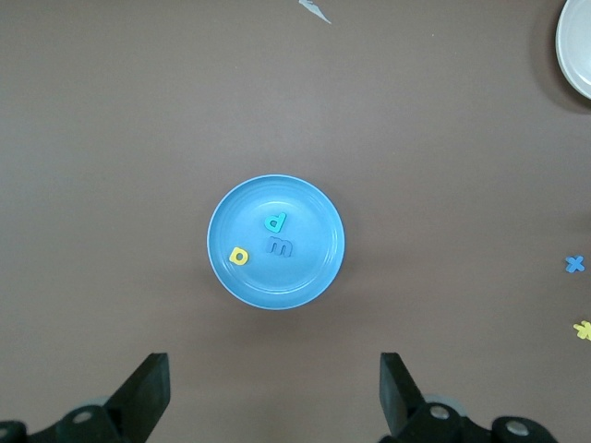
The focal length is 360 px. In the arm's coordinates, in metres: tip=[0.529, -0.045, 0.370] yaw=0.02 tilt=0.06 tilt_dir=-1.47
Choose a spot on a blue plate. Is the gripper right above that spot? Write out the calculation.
Blue plate: at (275, 234)
Where the gripper would land: (290, 230)
Gap right in the picture ~ -0.021 m
Gap up in the picture ~ -0.006 m
Picture right, in the arm's axes = (cos(yaw), sin(yaw)) = (cos(0.02), sin(0.02)) = (1.000, 0.020)
Picture up, in the arm's axes = (-sin(yaw), cos(yaw)) = (-0.020, 1.000)
Move = gap right * picture right + gap up * picture up = -0.021 * (1.000, 0.020) + (-0.006) * (-0.020, 1.000) = (-0.021, -0.006) m
New position = tip + move = (0.529, -0.045) + (-0.021, -0.006) = (0.508, -0.051) m
Distance to move = sqrt((-0.021)**2 + (-0.006)**2) = 0.022 m
Lined up (within 0.02 m)? 0.022 >= 0.02, so no
